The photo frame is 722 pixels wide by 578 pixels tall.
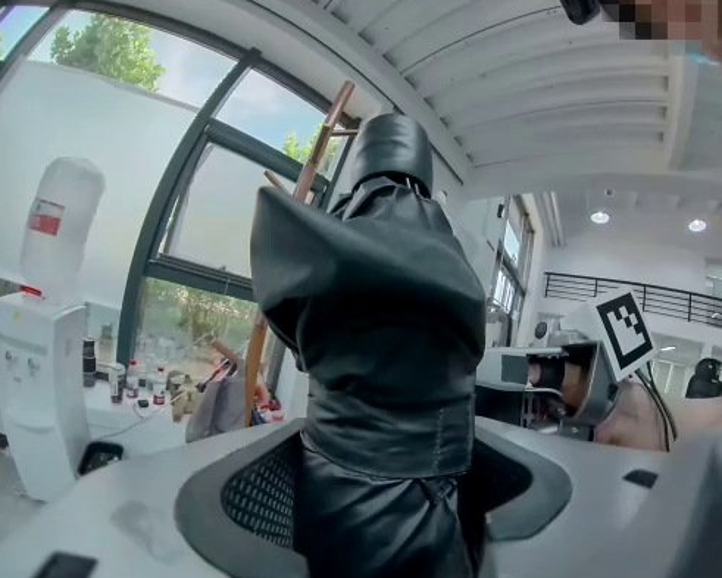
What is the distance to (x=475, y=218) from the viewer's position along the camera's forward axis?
7.918 ft

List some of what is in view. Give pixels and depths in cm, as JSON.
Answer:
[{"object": "umbrella", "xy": [383, 364], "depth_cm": 7.2}]

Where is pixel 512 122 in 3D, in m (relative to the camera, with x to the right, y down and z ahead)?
(1.185, -1.379, 1.361)

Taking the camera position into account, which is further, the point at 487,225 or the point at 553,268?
the point at 553,268

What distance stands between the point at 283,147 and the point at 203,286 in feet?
3.336

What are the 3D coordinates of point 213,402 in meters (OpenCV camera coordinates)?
(-0.297, 0.219, 0.366)

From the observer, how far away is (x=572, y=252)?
17.348ft

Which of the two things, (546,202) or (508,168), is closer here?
(508,168)

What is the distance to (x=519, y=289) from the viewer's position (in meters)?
5.069

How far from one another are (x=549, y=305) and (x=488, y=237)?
4.915 m

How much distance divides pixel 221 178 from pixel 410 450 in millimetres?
1575

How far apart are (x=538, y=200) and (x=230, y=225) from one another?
259.80 inches

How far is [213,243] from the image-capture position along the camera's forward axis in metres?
1.213

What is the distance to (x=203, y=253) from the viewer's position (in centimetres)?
118.4

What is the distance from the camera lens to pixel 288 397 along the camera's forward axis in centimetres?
120.0

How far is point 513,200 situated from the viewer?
4370mm

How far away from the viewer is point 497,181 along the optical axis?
1.884 m

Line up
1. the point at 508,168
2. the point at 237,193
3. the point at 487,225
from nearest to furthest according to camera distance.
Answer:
the point at 237,193 → the point at 508,168 → the point at 487,225
